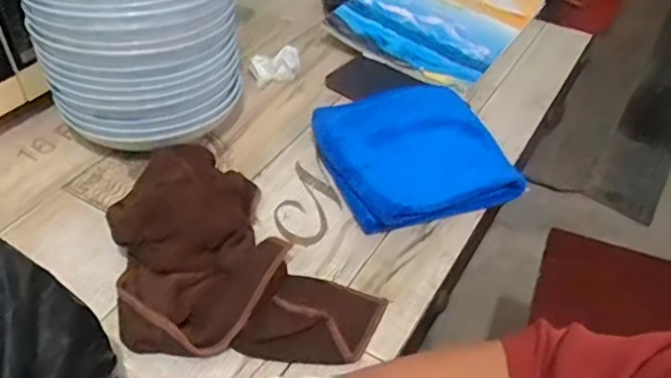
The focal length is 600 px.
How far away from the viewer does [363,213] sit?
1.832 feet

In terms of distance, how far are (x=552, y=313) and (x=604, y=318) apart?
0.086 m

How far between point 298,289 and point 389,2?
0.471m

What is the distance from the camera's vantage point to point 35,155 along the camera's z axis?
2.060 feet

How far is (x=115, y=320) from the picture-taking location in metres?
0.474

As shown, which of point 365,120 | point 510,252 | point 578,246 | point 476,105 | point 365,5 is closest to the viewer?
point 365,120

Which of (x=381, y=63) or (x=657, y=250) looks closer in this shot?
(x=381, y=63)

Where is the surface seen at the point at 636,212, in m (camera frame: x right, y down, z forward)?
(0.785, 0.062, 1.565)

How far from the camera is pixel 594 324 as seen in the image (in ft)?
3.469

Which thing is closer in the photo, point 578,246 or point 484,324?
point 578,246

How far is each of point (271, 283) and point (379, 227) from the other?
0.112 meters

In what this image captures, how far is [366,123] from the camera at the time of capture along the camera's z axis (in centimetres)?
63.1

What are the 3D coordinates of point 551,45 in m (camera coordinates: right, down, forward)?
(0.307, -0.203, 0.853)

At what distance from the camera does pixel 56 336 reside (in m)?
0.345

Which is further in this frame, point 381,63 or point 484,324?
point 484,324

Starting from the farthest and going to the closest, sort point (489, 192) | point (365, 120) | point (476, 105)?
point (476, 105)
point (365, 120)
point (489, 192)

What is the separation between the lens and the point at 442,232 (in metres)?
0.555

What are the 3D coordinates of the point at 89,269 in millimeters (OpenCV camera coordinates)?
(-215, 70, 524)

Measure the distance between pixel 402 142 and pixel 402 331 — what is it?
0.210 meters

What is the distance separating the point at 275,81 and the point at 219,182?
8.63 inches

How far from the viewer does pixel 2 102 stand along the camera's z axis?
628 mm

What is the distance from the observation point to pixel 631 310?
1.005 meters

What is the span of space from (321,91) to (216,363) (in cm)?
37.0
